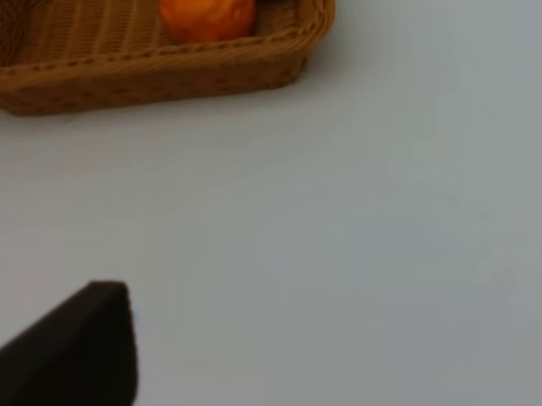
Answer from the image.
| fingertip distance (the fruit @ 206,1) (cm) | 44 |
